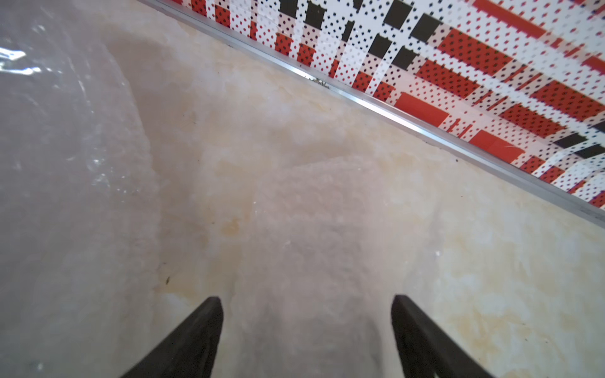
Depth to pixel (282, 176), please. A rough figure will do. Roughly 179 mm
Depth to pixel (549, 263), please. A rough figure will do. Roughly 212 mm
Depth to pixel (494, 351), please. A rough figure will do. Roughly 167 mm
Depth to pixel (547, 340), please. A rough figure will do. Roughly 180 mm
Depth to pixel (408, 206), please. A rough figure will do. Roughly 199 mm
